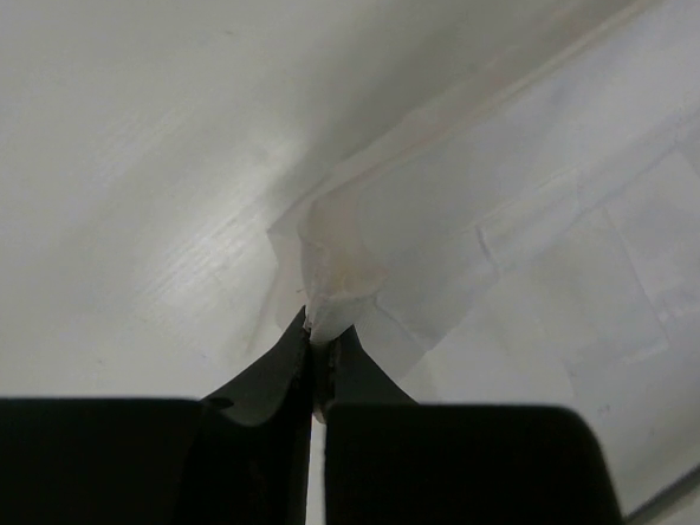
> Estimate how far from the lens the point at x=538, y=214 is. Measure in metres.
0.261 m
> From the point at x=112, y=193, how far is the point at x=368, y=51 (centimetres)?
16.2 cm
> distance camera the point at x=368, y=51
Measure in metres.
0.247 m
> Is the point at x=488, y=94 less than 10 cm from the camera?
no
